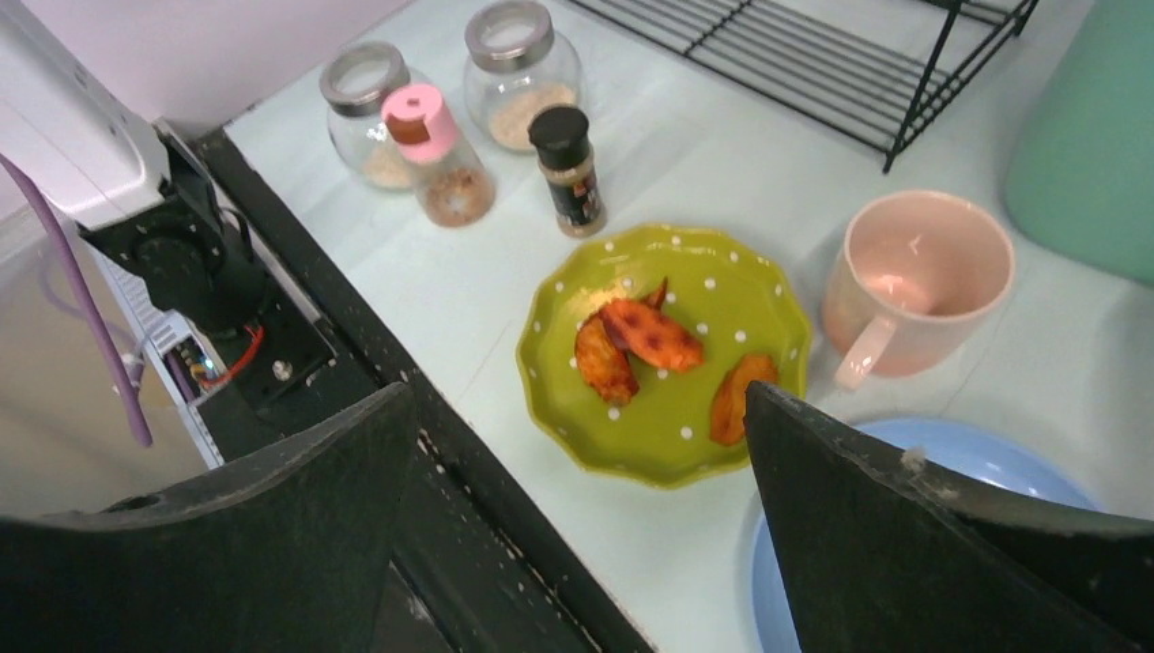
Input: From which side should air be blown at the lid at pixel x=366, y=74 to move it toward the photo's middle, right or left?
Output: Left.
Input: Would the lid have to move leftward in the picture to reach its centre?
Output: No.
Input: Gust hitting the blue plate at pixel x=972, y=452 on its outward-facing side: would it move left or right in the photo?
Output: Left.
